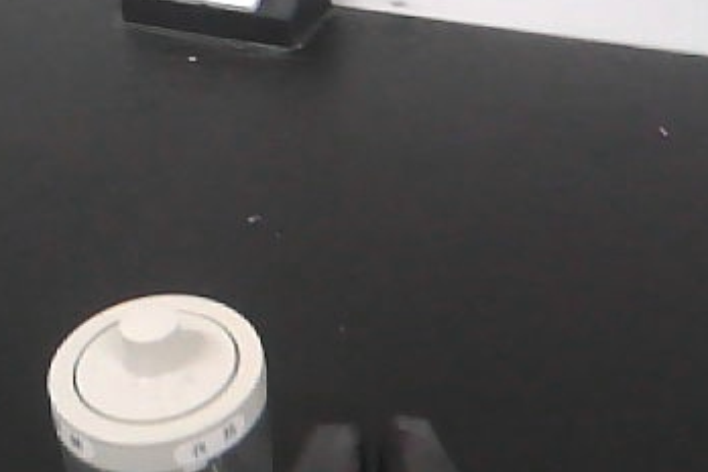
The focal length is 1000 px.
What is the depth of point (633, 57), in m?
0.759
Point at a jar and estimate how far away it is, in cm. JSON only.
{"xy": [159, 379], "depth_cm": 36.5}
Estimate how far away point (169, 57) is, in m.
0.756
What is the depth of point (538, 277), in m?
0.549
